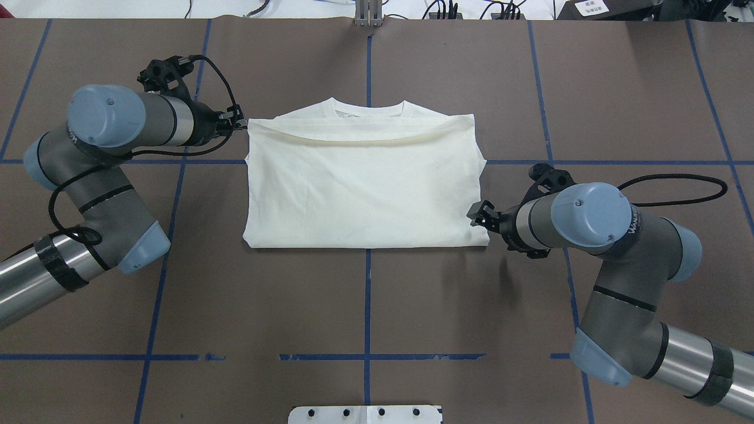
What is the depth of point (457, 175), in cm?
86.3
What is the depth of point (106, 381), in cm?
73.5
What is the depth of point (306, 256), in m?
0.824
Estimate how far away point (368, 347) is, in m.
0.761
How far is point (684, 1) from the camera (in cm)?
115.1
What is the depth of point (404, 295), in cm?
79.9
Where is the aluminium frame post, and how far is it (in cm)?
(368, 13), 99.1 cm
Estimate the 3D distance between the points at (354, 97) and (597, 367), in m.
0.720
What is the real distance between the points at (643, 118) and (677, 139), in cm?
8.6
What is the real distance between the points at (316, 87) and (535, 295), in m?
0.663
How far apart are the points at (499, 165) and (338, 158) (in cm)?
35.2
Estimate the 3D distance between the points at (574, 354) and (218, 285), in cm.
62.5
